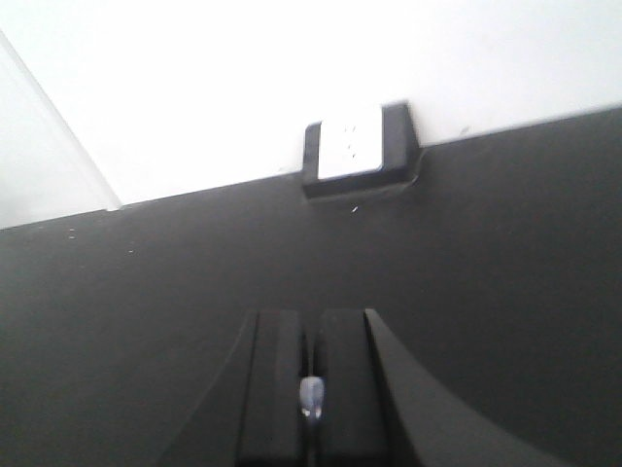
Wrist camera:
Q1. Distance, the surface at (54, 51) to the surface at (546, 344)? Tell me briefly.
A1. Just about 29.9 in.

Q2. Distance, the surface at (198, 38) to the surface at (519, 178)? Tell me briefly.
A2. Just about 17.4 in.

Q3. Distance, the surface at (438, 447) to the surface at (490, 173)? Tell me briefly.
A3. Just about 19.7 in.

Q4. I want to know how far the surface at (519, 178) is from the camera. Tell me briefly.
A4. 19.7 in from the camera.

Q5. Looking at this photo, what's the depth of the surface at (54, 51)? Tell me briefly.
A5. 28.7 in or so.

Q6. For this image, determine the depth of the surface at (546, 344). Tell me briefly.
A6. Roughly 13.0 in.

